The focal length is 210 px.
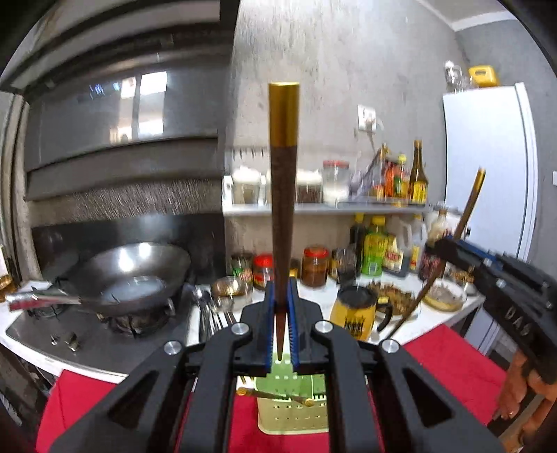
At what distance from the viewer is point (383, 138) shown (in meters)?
0.73

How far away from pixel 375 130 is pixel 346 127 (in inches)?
5.59

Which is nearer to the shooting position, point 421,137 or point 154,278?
point 154,278

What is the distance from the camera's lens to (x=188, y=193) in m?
0.62

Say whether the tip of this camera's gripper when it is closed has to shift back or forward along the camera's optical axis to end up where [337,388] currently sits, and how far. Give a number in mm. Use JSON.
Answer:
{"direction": "back", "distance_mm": 80}

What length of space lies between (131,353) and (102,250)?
43.6cm

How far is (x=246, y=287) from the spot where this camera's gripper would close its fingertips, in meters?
0.52

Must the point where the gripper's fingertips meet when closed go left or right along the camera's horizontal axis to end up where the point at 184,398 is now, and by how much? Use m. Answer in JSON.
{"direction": "left", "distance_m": 0.033}

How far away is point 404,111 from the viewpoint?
2.351 feet

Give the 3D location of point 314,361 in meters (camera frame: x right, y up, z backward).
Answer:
(0.013, -0.045, -0.066)

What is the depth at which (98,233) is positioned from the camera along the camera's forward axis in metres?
0.56

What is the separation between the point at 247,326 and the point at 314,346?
28 millimetres

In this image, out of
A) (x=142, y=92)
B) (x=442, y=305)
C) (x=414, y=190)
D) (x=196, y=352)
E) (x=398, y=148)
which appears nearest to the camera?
(x=196, y=352)

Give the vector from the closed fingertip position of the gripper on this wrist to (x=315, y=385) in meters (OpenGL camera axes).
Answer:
(0.050, -0.168, -0.104)

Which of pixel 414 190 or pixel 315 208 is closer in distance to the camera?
pixel 315 208

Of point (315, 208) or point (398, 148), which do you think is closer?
point (315, 208)

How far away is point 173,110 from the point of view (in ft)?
1.62

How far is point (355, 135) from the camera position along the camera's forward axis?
700mm

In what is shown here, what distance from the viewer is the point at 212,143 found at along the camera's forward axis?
57.2 centimetres

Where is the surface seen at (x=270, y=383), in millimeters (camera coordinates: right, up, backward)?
(-10, -195, -234)

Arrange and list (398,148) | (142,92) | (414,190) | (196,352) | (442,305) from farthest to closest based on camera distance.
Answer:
(398,148) → (414,190) → (442,305) → (142,92) → (196,352)

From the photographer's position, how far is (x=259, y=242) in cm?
72.4

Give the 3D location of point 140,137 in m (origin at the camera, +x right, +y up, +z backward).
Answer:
(-0.405, 0.288, -0.490)

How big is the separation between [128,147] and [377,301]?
0.80 m

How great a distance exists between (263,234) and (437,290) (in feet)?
2.11

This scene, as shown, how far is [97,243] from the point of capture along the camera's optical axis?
570 millimetres

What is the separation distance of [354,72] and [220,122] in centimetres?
56.9
